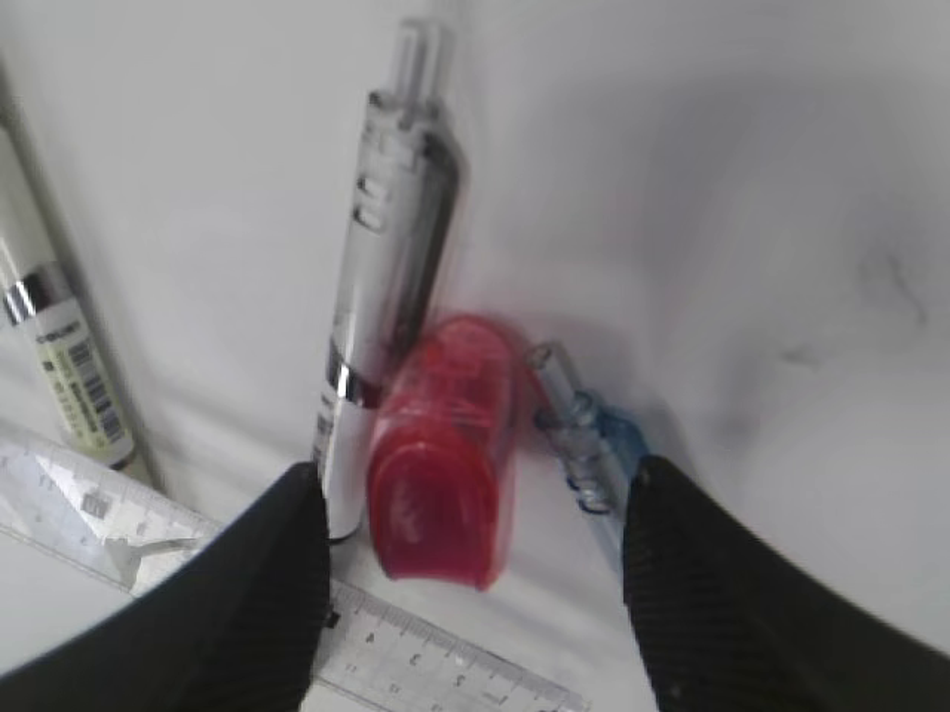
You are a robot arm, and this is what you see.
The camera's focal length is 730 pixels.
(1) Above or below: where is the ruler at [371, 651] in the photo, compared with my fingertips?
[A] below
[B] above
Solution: A
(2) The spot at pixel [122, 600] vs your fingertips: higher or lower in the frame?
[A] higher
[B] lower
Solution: B
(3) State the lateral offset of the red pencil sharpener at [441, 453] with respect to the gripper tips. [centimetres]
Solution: left by 0.4 centimetres
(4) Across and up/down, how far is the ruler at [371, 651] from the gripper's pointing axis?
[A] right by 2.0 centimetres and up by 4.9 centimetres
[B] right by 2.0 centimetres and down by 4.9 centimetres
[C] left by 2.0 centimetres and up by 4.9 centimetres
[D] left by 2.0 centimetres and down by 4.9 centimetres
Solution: D
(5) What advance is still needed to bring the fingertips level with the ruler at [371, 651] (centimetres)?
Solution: 0.9 centimetres
